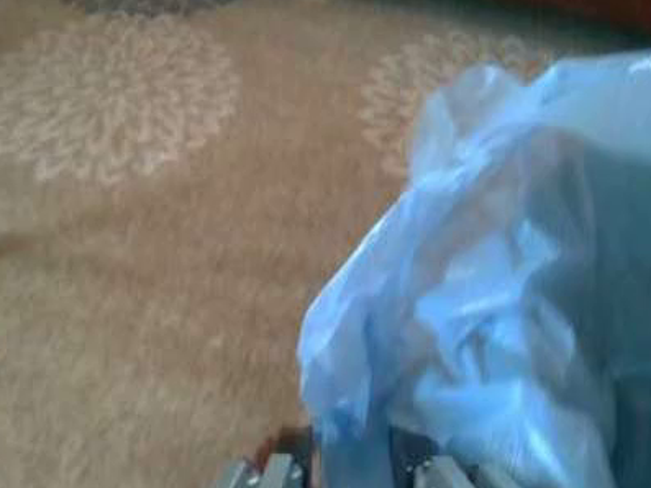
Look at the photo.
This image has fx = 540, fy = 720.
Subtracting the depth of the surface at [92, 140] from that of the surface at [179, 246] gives -9 cm.
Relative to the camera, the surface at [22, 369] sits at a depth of 45 cm.
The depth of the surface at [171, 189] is 61 cm.
